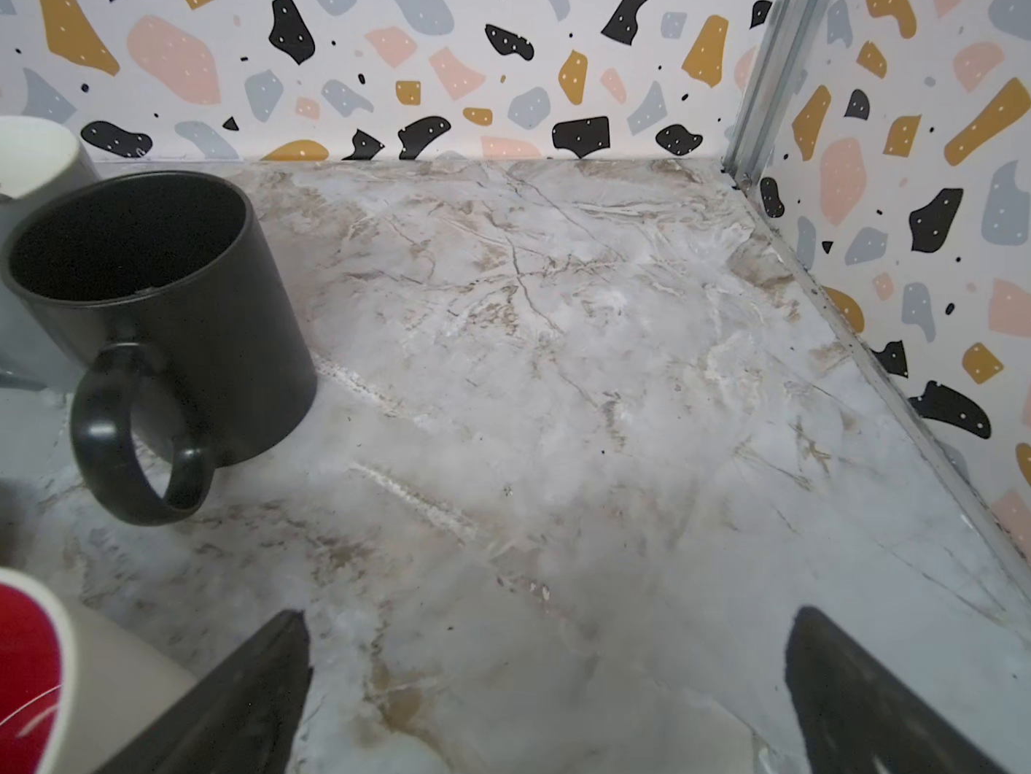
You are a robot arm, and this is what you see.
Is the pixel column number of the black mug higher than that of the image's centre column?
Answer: no
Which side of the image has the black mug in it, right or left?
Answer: left
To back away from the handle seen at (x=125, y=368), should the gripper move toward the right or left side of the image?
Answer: right
